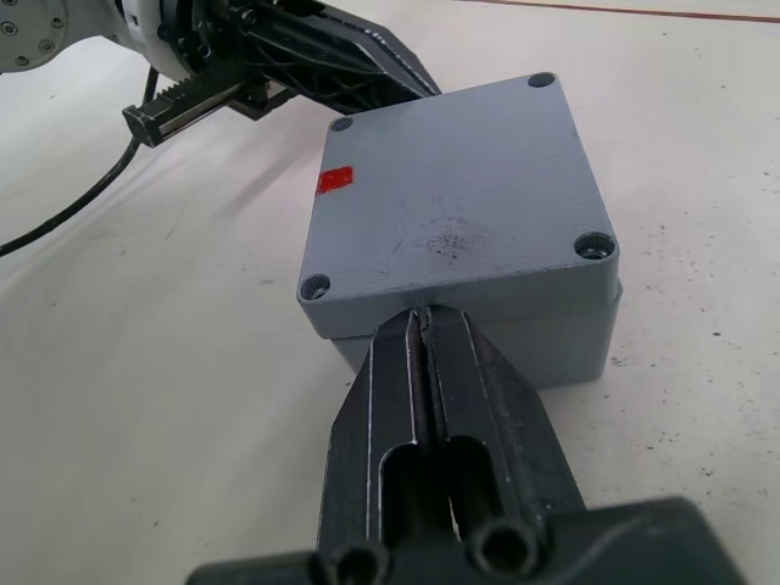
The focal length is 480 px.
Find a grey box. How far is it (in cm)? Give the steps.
Location: (458, 200)
Edges: (301, 279), (608, 218)
Span in the image = sqrt((608 - 301)^2 + (279 - 218)^2) = 313 px
Real span ≈ 6.5 cm
Distance = focal length * real span / span in the image = 480 * 6.5 / 313 = 10.0 cm
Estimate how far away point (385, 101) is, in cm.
16.1
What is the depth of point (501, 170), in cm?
11.4
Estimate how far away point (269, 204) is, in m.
0.213
